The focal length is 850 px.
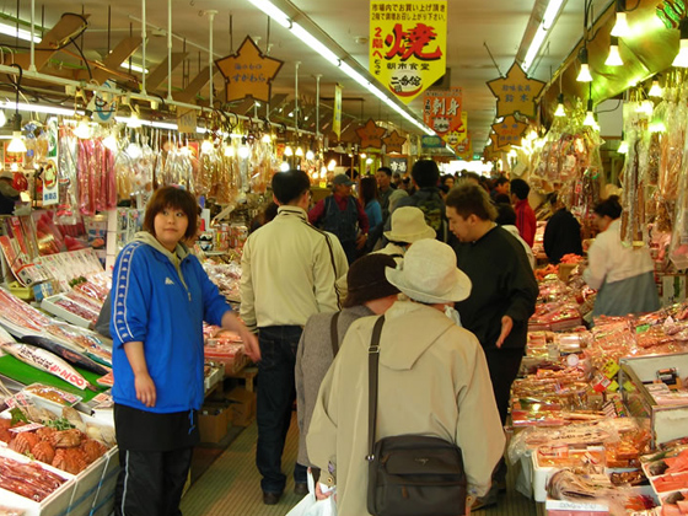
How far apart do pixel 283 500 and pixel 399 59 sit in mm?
5265

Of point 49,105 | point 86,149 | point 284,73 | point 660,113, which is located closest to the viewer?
point 660,113

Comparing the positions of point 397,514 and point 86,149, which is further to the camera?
point 86,149

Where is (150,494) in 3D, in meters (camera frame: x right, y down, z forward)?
(-0.93, 1.14, 4.07)

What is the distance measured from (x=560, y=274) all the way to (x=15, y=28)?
25.8 feet

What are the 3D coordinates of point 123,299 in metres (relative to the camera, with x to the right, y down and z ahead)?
(-1.01, 0.19, 3.87)

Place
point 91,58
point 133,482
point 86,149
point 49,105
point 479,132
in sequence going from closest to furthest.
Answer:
1. point 133,482
2. point 86,149
3. point 49,105
4. point 91,58
5. point 479,132

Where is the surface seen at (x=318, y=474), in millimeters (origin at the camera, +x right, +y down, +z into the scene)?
(-112, 966, 3766)

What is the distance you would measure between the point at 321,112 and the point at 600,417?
2080cm

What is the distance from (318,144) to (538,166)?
7322 millimetres

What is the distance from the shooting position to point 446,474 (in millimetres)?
2794

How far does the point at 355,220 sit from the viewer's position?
10075mm

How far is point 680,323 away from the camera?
5.51 metres

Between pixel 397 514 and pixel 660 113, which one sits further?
pixel 660 113

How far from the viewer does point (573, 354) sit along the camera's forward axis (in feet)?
20.7

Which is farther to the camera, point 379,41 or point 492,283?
point 379,41

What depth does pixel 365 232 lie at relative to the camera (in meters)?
10.3

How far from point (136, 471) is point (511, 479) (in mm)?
2744

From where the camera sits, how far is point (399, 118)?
101ft

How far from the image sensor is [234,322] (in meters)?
4.48

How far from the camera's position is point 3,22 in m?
11.0

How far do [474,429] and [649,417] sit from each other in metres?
1.50

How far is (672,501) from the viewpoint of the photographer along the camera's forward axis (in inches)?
134
